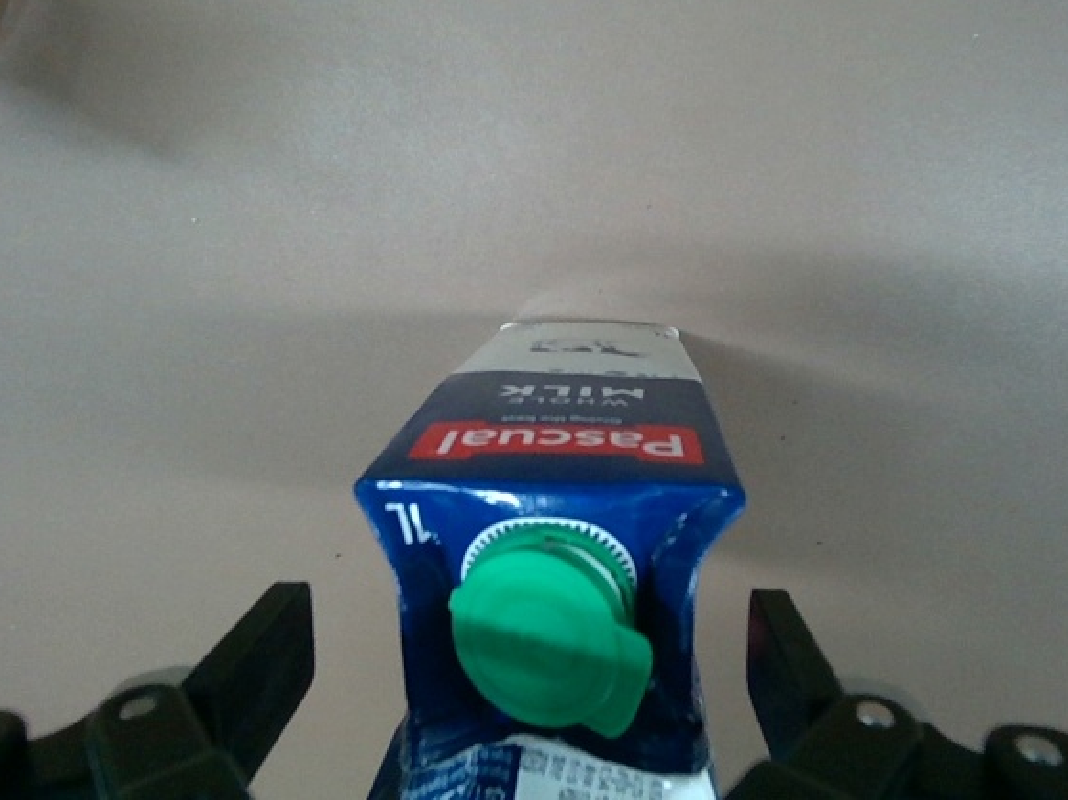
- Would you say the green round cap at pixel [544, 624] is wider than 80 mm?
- No.
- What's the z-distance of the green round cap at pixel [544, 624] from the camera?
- 4.8 in.
